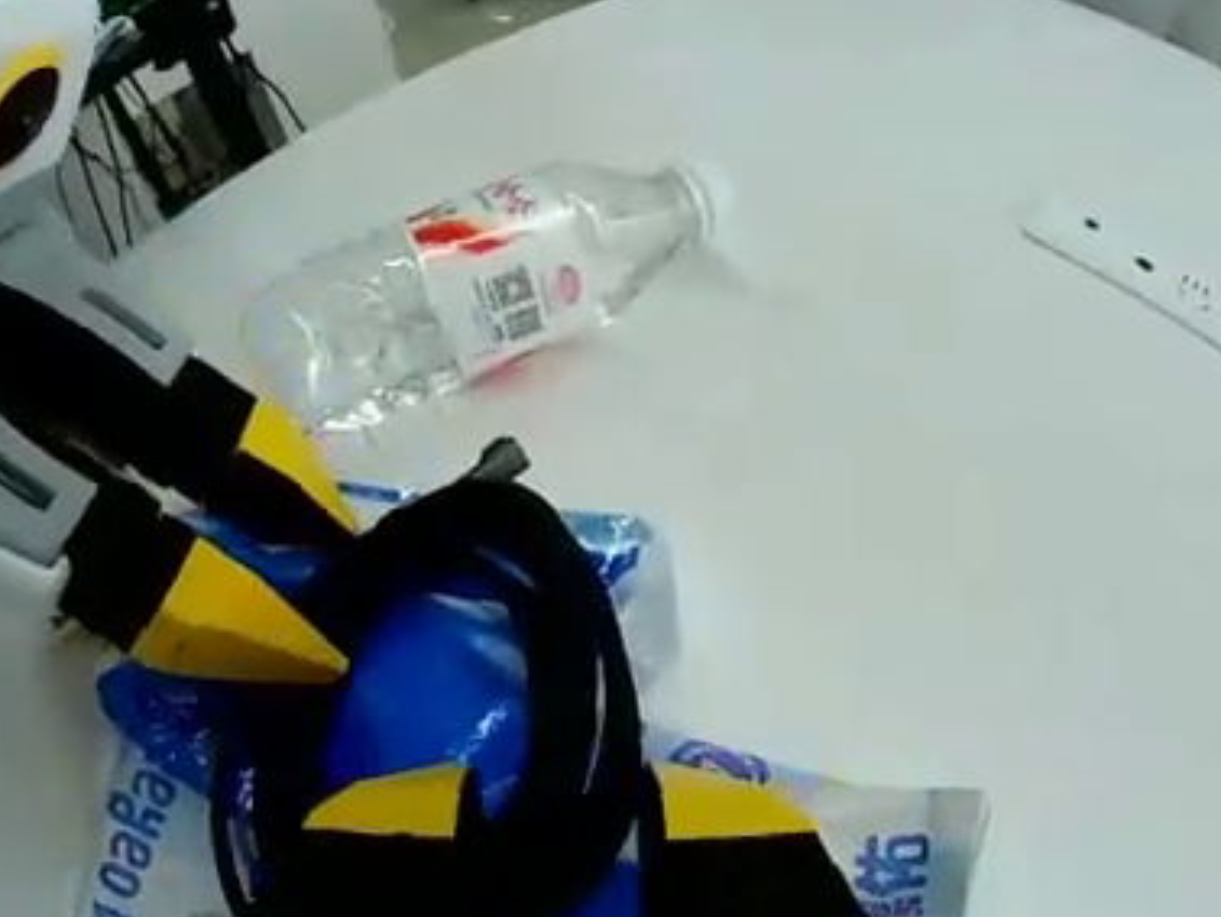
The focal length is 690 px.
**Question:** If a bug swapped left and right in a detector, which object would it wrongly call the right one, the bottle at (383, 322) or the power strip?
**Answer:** the bottle

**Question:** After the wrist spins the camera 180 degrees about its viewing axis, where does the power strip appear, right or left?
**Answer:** left

